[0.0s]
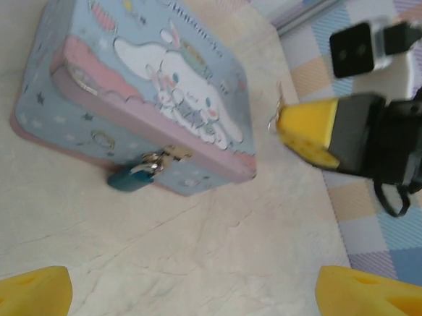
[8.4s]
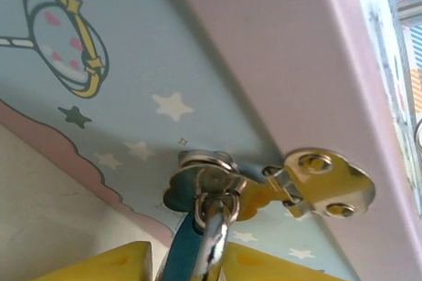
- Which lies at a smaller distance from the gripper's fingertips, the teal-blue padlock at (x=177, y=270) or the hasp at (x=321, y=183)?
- The teal-blue padlock.
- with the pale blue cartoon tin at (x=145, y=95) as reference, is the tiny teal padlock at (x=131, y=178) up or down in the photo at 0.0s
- Down.
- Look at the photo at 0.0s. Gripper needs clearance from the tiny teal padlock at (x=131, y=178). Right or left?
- Right.
